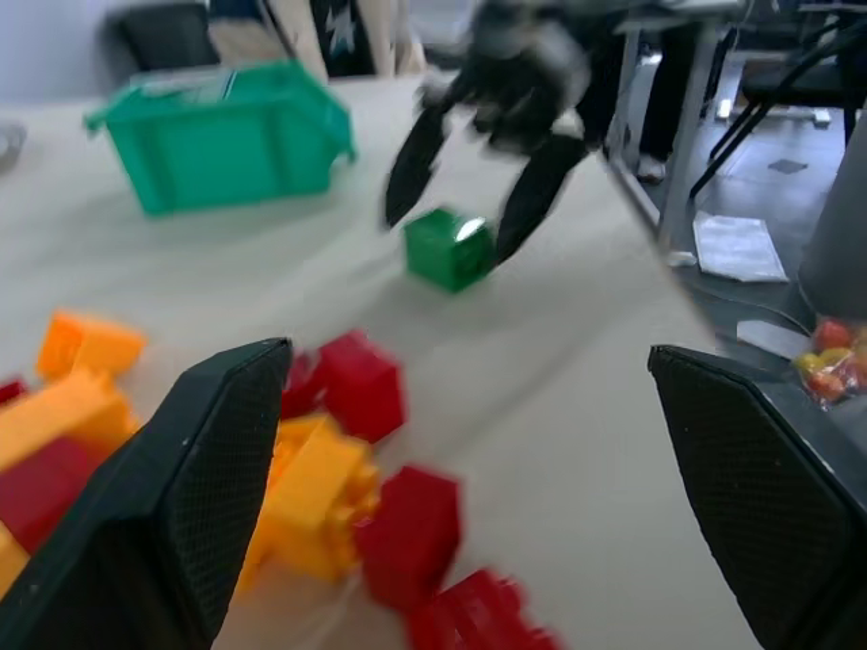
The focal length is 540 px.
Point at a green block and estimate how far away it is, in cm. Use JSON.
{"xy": [450, 247], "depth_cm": 28.7}
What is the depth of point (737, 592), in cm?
7.3
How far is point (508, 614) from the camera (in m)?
0.140
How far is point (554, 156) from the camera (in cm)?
27.3
